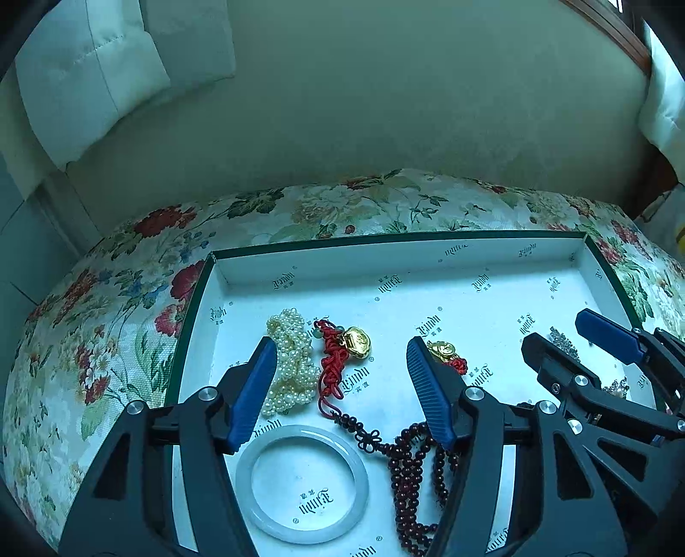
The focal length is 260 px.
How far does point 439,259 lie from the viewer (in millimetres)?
184

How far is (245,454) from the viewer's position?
0.109 meters

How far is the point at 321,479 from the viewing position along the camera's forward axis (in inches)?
4.23

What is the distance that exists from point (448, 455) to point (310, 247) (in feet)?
0.502

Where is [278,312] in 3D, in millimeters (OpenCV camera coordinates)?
(-43, 25, 177)

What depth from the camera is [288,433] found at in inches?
4.63

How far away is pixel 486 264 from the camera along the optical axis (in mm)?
187

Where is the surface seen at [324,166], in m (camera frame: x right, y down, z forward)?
(-0.024, -0.151, 0.341)

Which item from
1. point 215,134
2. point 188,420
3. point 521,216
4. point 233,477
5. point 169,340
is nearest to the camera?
point 188,420

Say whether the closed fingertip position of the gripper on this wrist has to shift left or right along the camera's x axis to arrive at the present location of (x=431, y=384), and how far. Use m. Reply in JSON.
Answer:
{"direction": "right", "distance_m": 0.032}

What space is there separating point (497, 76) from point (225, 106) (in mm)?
375

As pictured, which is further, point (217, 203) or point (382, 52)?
point (217, 203)

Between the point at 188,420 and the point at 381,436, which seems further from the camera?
the point at 381,436

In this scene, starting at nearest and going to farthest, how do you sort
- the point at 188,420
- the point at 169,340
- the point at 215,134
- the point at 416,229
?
1. the point at 188,420
2. the point at 169,340
3. the point at 416,229
4. the point at 215,134

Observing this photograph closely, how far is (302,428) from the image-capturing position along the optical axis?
0.392ft

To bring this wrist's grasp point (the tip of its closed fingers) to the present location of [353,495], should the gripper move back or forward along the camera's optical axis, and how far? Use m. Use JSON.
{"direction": "back", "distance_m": 0.030}

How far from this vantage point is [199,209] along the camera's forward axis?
31.1cm

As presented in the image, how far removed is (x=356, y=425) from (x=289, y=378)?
0.045 metres

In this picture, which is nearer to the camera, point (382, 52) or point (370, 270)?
point (370, 270)

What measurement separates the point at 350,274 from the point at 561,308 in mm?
177

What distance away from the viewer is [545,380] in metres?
0.086

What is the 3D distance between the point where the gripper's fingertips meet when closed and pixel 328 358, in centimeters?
1.9

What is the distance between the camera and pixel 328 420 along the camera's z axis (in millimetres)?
130

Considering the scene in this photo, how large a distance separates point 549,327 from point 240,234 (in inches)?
11.79

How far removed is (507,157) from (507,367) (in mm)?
360

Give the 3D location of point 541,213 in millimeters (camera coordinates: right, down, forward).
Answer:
(263, -83, 267)

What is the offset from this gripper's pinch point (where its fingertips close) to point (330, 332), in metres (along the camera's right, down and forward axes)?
(-0.006, -0.002, 0.023)
